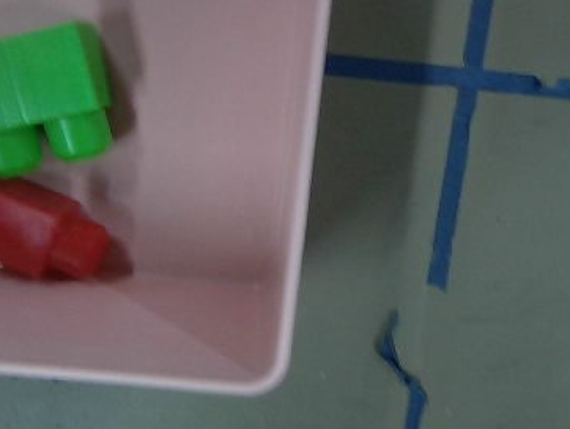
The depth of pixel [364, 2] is 0.331 metres.
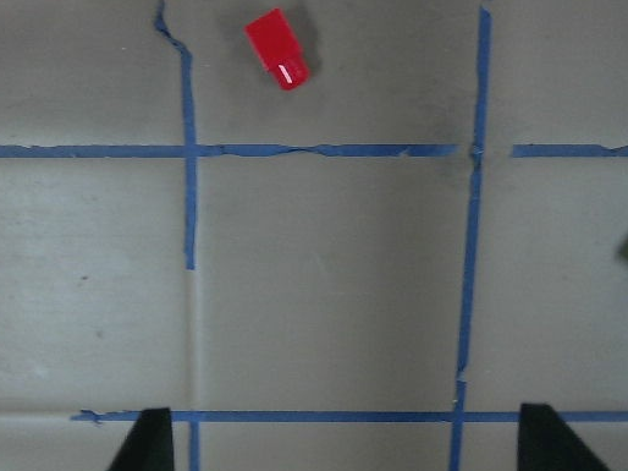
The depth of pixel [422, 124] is 0.461 metres.
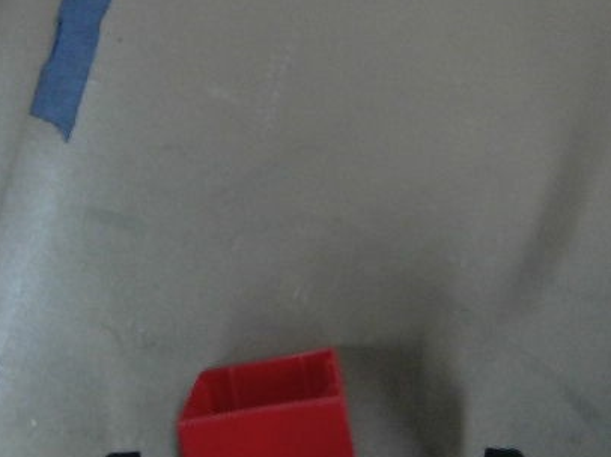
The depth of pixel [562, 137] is 0.148 metres.
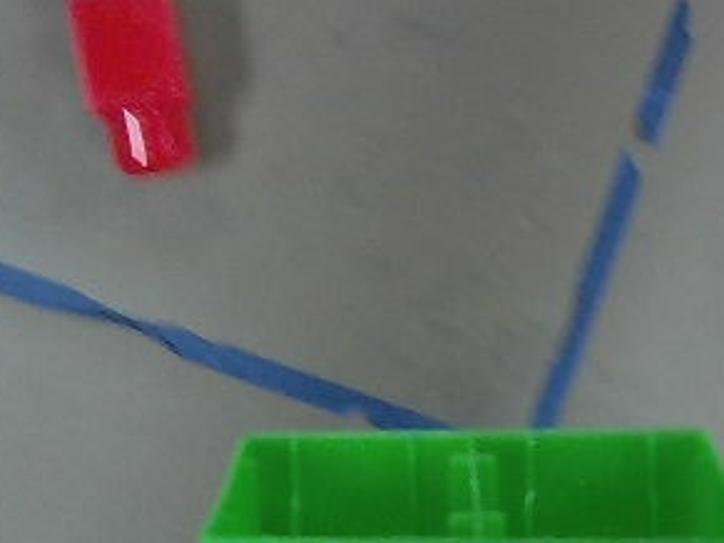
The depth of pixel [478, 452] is 0.158 metres.
